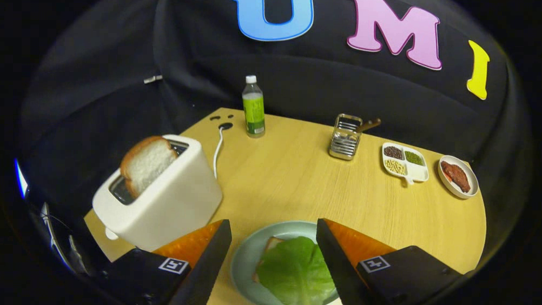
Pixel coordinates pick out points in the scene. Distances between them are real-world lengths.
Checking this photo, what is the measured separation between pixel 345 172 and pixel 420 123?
423 millimetres

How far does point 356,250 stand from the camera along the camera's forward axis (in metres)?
0.085

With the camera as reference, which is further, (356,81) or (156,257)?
(356,81)

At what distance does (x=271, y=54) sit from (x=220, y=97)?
13.60 inches

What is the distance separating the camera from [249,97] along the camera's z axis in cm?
48.8

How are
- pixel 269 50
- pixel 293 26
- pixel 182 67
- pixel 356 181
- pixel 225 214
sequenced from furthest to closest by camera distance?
pixel 182 67
pixel 269 50
pixel 293 26
pixel 356 181
pixel 225 214

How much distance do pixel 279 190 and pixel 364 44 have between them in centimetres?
57.5

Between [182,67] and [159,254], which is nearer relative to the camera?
[159,254]

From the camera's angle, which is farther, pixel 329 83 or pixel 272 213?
pixel 329 83

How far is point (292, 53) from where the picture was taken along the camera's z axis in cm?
53.3

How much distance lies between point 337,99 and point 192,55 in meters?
0.695

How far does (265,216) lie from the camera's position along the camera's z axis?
13.13 inches

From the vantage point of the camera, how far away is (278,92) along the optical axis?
0.657 meters

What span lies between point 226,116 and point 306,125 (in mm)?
350

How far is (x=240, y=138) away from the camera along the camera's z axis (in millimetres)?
588

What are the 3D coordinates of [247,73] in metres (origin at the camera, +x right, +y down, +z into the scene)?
(-0.098, -0.367, 0.648)

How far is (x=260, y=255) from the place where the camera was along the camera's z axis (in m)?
0.246

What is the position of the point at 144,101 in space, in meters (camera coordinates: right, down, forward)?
(-0.614, -0.279, 0.666)

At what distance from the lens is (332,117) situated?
2.096 ft

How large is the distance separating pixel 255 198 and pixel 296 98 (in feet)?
1.530

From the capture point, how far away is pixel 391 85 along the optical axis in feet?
1.522

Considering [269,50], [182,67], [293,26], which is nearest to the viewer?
[293,26]

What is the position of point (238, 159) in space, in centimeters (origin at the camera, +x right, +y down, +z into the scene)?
(-9.2, 2.3, 49.2)
